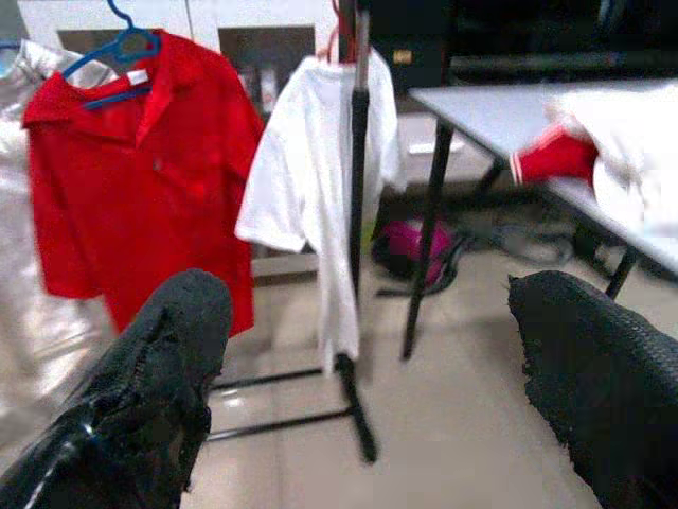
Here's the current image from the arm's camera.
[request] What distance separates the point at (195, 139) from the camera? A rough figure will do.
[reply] ~73 cm.
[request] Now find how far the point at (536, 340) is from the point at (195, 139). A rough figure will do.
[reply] ~73 cm.
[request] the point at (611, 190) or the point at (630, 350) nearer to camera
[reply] The point at (630, 350).
